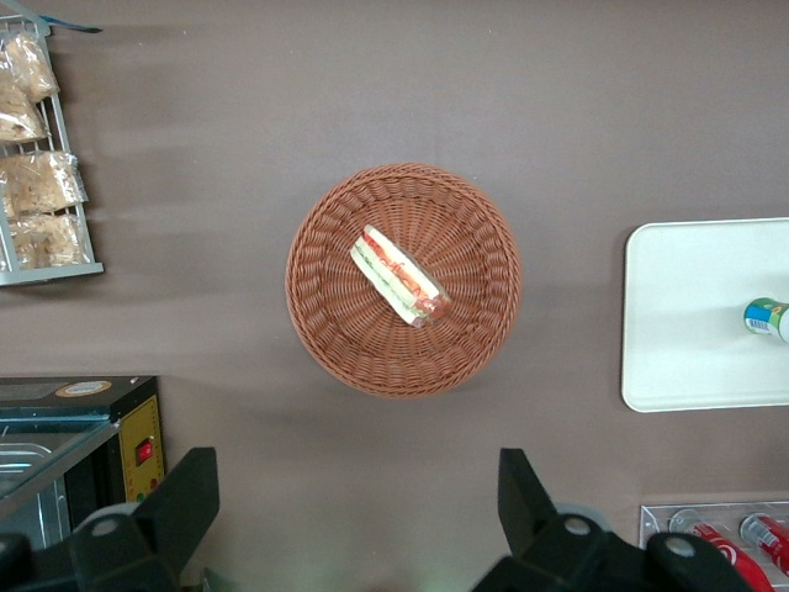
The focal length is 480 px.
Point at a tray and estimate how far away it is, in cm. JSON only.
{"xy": [690, 321], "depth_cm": 63.5}
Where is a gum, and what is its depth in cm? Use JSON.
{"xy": [767, 318], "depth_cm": 58.9}
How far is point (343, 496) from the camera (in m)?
0.67
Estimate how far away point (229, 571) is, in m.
0.68
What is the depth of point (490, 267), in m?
0.59
